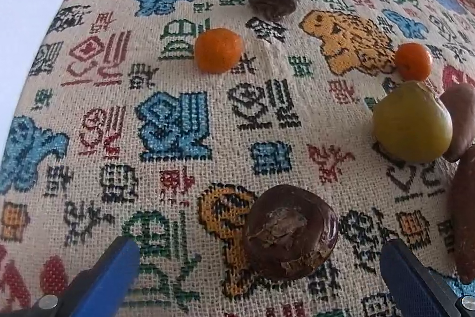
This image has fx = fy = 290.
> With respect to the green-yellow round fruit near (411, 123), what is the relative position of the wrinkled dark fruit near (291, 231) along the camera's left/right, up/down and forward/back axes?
left 70 mm, then down 49 mm, then back 26 mm
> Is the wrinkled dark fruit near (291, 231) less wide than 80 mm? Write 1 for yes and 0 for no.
1
